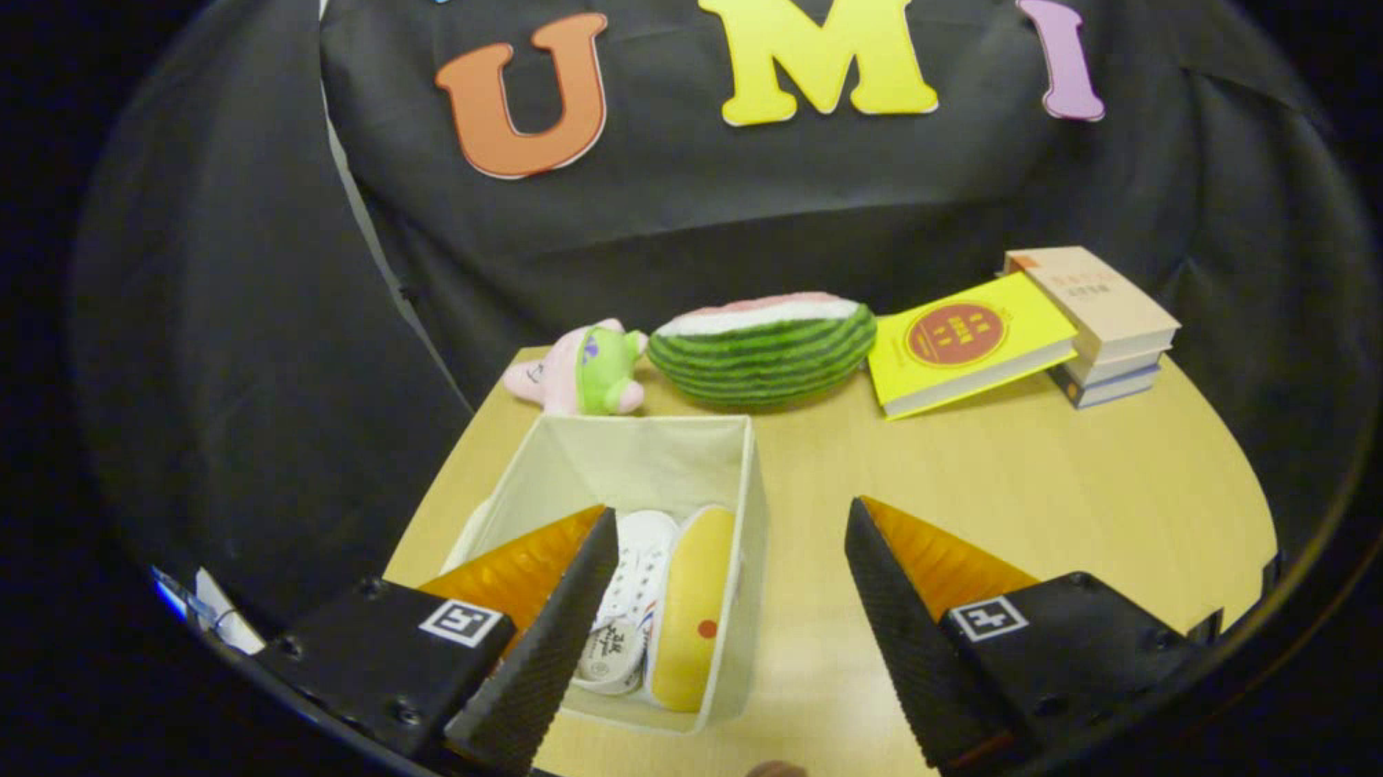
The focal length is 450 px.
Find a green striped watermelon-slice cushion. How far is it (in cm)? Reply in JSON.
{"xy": [765, 347], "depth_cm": 49.5}
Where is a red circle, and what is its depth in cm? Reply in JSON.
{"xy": [967, 340], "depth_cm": 52.1}
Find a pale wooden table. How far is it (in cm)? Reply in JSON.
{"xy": [1047, 481], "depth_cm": 37.5}
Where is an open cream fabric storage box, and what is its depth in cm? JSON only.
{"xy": [716, 447], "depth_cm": 34.1}
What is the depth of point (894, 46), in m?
0.517
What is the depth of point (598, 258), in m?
0.740
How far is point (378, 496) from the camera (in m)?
0.689
